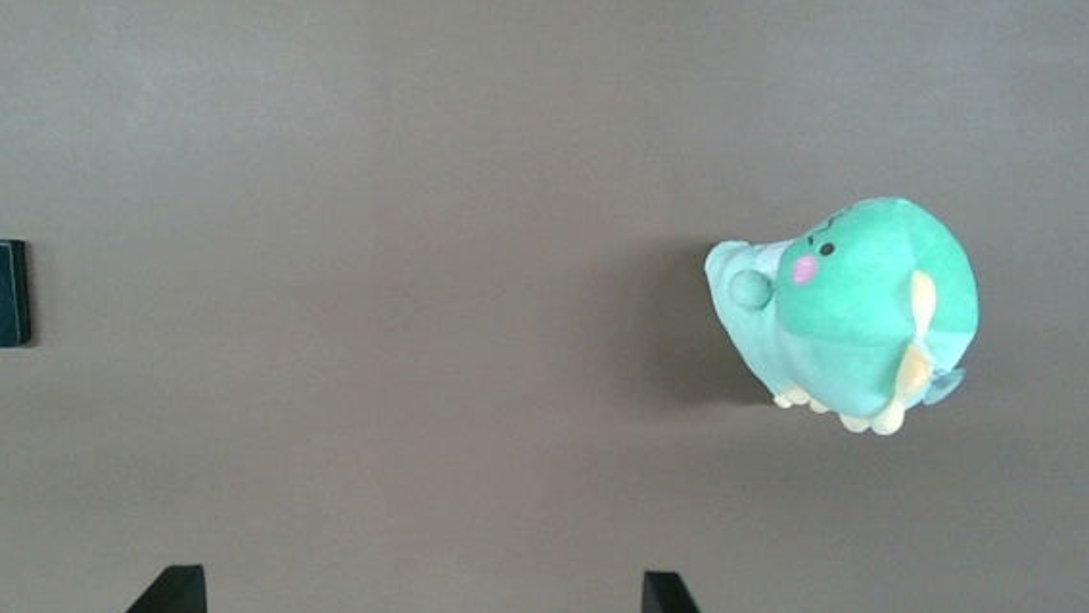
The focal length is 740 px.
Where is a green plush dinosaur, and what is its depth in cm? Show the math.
Pixel: (850, 307)
Edges: (823, 220), (886, 433)
Size in pixels = sqrt((886 - 823)^2 + (433 - 220)^2) = 222 px
Real size: about 12.7 cm
Depth = focal length * real size / size in pixels = 740 * 12.7 / 222 = 42.3 cm
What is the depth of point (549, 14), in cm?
53.6
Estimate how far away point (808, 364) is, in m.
0.436
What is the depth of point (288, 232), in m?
0.569
